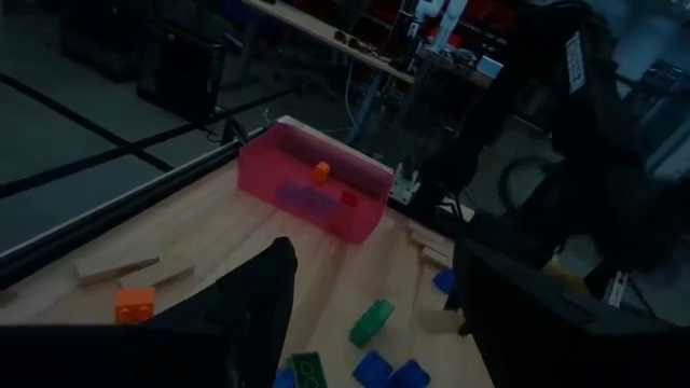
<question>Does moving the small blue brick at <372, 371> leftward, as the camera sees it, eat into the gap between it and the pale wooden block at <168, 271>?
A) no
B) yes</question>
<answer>B</answer>
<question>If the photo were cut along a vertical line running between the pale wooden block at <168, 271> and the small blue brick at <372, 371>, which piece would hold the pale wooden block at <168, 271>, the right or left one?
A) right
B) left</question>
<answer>B</answer>
